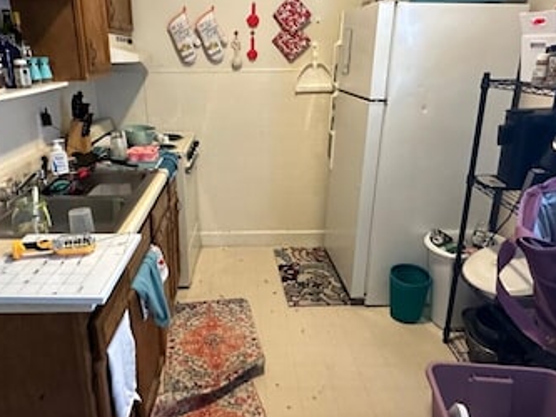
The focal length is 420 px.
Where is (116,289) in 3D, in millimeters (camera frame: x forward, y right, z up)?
(1230, -485, -236)

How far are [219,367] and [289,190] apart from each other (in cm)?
152

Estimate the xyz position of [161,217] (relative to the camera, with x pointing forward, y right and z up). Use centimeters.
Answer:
(194, -56, -4)

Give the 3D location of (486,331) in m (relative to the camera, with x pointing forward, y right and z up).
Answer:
(2.08, 0.95, -0.56)

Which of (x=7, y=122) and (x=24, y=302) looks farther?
(x=7, y=122)

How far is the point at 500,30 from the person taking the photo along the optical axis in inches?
84.0

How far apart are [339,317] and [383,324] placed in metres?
0.24

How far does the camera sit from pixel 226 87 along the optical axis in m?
2.90

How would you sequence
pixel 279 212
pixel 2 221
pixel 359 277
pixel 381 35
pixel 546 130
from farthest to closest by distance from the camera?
pixel 279 212
pixel 359 277
pixel 381 35
pixel 546 130
pixel 2 221

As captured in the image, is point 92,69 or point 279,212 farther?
point 279,212

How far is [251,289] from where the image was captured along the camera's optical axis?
9.13 ft

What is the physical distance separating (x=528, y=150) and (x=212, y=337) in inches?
67.4

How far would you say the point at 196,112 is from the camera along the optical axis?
294 cm

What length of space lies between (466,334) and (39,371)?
1.91 metres

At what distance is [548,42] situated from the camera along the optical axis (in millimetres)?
1615

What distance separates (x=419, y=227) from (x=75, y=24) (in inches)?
81.1

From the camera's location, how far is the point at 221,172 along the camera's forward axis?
3.14 metres

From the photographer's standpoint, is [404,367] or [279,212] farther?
[279,212]

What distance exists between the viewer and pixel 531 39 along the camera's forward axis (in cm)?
169

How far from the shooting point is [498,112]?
7.40 feet

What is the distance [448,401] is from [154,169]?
1560 mm

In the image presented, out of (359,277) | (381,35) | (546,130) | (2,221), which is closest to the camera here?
(2,221)

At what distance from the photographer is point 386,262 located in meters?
2.57
